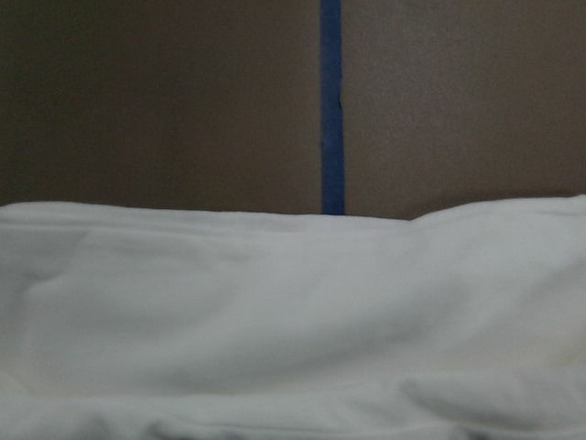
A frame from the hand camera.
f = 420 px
Q1. What's the z-distance of the surface at [101, 280] from the camera?
(A) 108 mm
(B) 159 mm
A1. B

Q2. What's the distance from my viewpoint to the surface at [111, 386]?
(A) 38 mm
(B) 153 mm
(C) 60 mm
(D) 96 mm
A2. B

Q3. For this image, determine the depth of the surface at [412, 332].
(A) 163 mm
(B) 235 mm
(C) 338 mm
A3. A

Q4. Looking at this photo, what's the depth of the surface at [307, 179]?
(A) 177 mm
(B) 119 mm
A4. A

